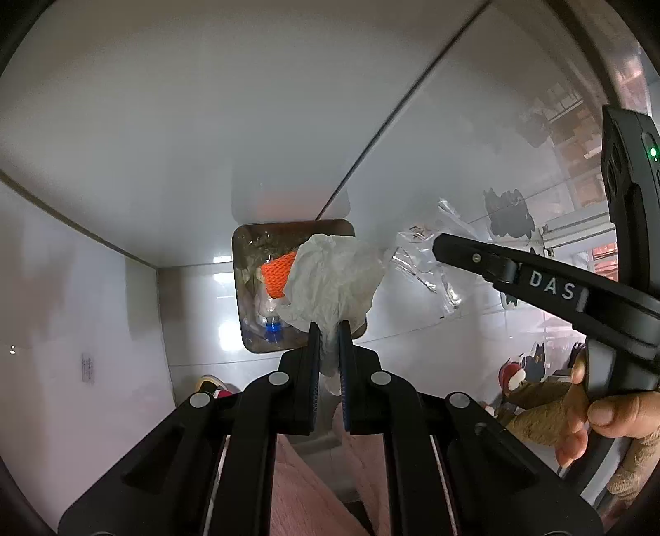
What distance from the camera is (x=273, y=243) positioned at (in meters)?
0.43

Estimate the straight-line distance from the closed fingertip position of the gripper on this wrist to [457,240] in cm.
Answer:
8.8

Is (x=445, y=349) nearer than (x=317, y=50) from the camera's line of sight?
No

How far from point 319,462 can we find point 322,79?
0.91 meters

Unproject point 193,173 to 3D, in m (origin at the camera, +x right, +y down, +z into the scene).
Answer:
(-0.128, -0.086, 0.203)

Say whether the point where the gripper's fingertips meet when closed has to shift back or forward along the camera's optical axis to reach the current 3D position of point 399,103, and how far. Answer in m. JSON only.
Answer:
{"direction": "forward", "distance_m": 0.021}

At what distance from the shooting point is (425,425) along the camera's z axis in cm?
5.3

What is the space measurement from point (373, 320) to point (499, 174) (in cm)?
59.1

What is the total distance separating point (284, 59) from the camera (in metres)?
0.10

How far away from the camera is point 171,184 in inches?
8.20

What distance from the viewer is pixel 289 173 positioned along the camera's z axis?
0.24 m

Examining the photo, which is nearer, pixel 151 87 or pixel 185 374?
pixel 151 87

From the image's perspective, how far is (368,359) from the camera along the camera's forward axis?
0.294ft

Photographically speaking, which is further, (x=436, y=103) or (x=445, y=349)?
(x=445, y=349)

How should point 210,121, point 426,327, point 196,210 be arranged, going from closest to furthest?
1. point 210,121
2. point 196,210
3. point 426,327

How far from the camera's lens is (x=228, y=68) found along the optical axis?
0.331ft

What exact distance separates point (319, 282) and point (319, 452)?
779 millimetres

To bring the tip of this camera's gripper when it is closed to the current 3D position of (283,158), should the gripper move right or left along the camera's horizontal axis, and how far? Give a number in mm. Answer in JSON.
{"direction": "left", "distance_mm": 42}

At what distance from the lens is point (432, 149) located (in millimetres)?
216

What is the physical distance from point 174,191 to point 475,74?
0.29m

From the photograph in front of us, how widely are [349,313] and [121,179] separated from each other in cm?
23.6

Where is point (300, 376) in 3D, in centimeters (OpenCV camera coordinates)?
(-1.0, 3.8, 8.1)

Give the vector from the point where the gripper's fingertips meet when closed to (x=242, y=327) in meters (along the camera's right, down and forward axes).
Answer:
(-0.124, 0.053, 0.209)

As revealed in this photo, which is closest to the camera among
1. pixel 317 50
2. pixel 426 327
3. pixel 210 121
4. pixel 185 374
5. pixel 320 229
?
pixel 317 50

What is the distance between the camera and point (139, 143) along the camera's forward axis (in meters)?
0.14

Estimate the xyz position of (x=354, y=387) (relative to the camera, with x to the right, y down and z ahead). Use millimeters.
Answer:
(8, 38, 73)

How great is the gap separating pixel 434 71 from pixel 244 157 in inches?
6.49
